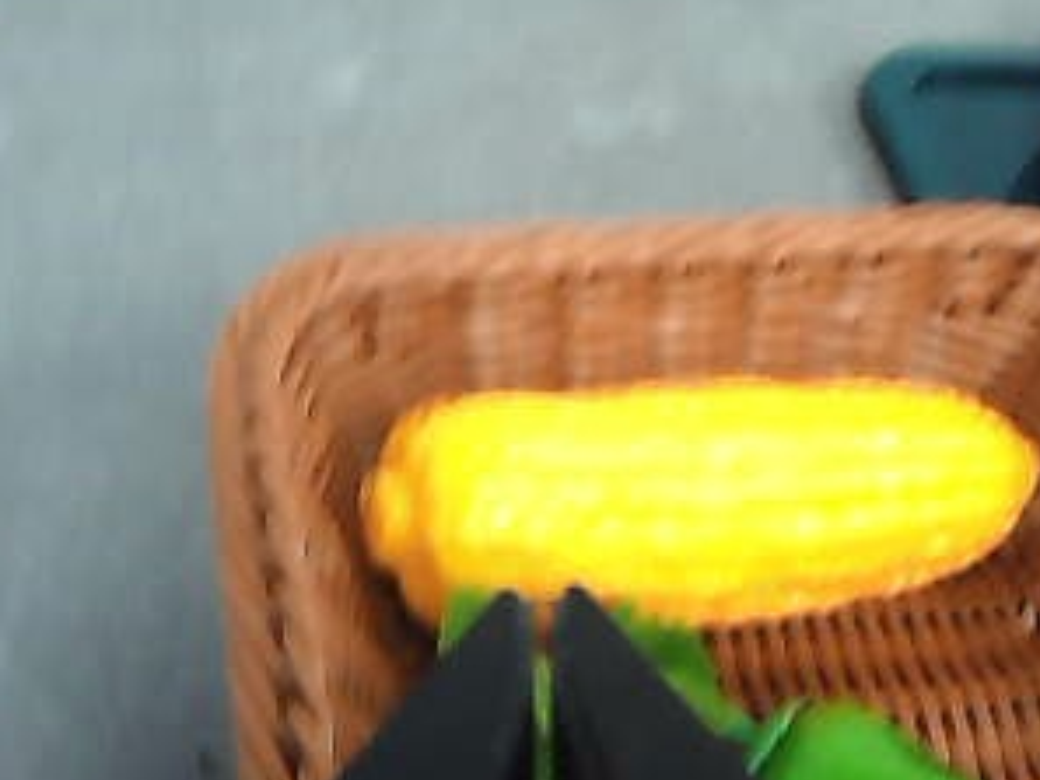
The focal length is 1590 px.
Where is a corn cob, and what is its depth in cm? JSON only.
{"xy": [733, 494], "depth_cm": 28.9}
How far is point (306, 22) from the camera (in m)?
0.459
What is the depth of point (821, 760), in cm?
26.9
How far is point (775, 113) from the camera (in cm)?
46.0
